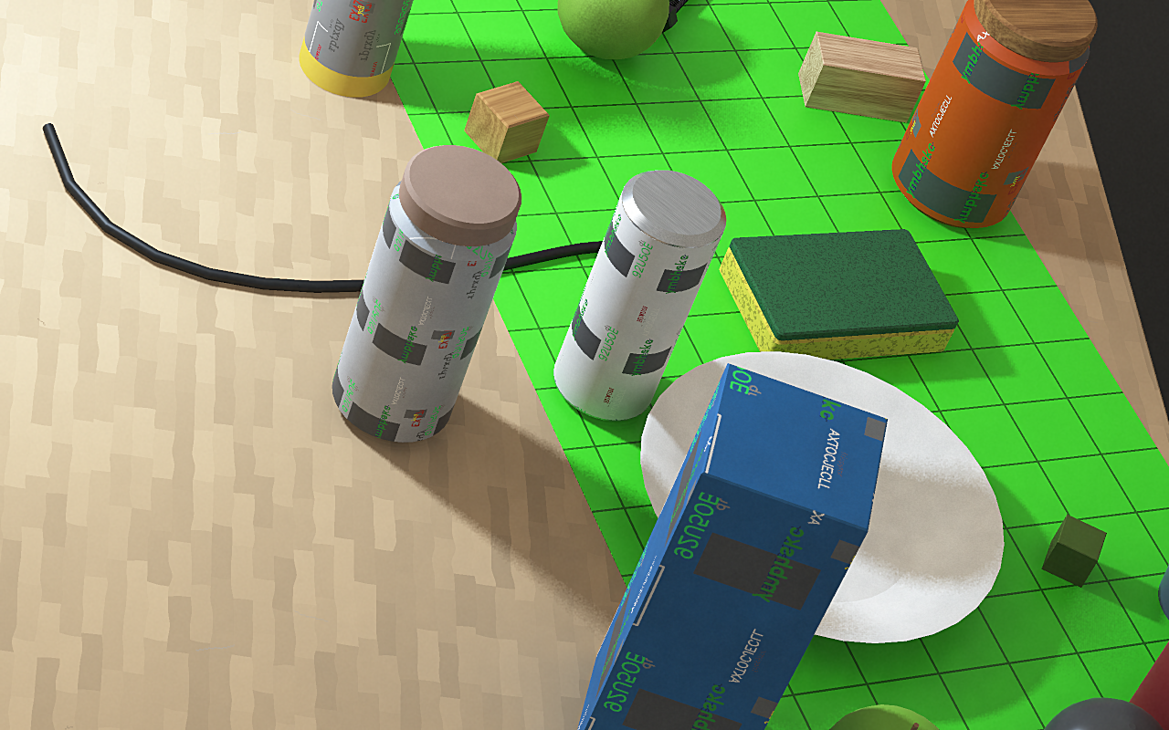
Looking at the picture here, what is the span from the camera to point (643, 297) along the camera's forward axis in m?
1.471

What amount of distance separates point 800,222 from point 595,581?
316 millimetres

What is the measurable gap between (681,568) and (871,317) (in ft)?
1.222

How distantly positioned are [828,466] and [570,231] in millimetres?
405

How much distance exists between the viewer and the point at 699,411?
1.539 meters

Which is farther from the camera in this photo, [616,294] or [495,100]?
[495,100]

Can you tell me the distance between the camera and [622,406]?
1526 millimetres

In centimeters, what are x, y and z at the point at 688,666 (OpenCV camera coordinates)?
(4.5, 13.2, 131.5)

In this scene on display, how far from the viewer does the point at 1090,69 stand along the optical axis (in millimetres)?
3263

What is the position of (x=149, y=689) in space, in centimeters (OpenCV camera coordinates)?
(-19.4, 14.5, 134.2)

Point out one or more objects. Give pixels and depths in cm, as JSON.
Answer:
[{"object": "can", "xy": [638, 294], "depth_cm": 147.0}, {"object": "sponge", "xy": [838, 294], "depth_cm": 161.7}]

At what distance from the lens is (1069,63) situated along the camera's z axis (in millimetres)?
1645

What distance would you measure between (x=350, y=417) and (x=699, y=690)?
0.837 feet

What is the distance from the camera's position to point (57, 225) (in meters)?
1.527

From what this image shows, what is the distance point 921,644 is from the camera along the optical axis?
58.67 inches

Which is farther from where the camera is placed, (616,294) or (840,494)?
(616,294)

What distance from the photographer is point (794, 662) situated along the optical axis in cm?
130.0

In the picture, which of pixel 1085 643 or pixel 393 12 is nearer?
pixel 1085 643
